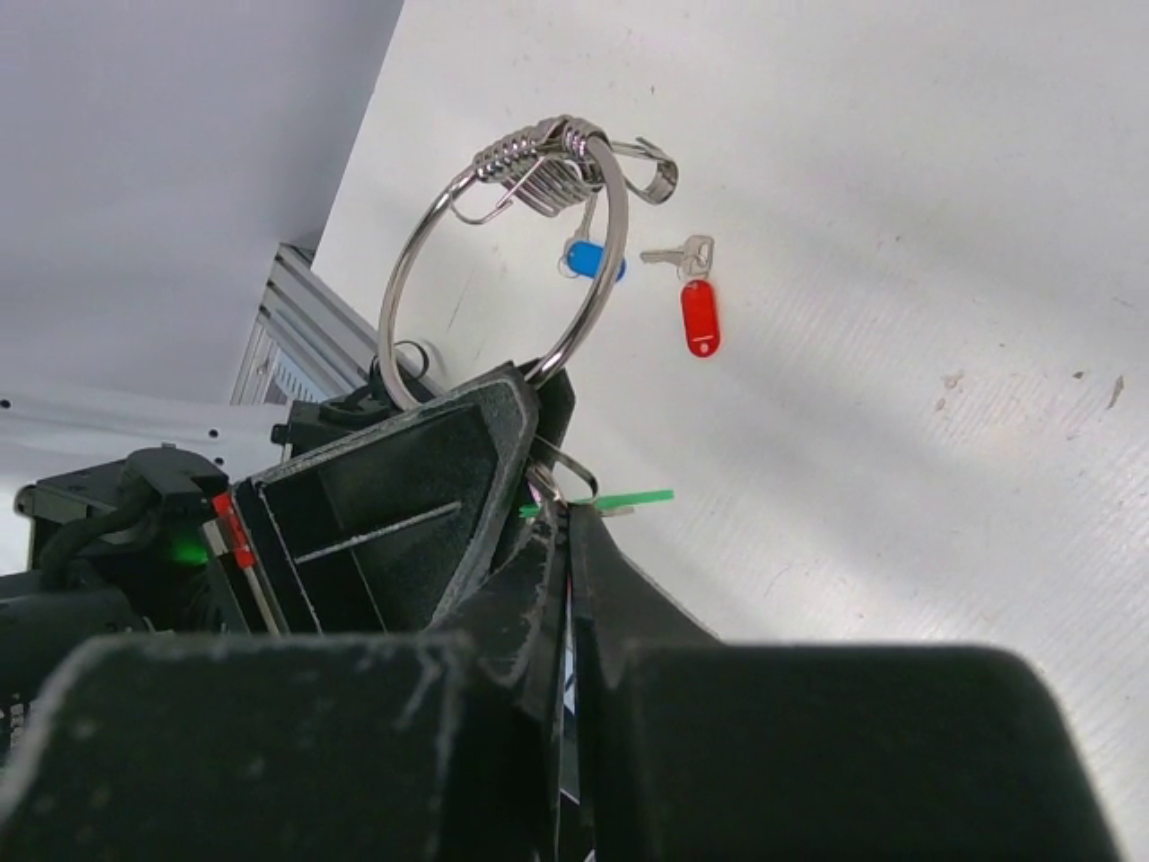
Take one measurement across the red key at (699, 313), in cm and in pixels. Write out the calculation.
True span ~ 4.8 cm
Opposite edges: (695, 280), (705, 357)
Span in the image = sqrt((705 - 695)**2 + (357 - 280)**2) = 78 px
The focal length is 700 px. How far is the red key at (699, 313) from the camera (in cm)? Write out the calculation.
Depth = focal length * true span / span in the image = 700 * 4.8 / 78 = 43.1 cm
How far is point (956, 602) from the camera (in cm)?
35.9
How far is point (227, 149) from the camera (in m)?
0.638
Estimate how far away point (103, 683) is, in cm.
3.3
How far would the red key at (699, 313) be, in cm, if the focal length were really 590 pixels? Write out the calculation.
Depth = focal length * true span / span in the image = 590 * 4.8 / 78 = 36.3 cm
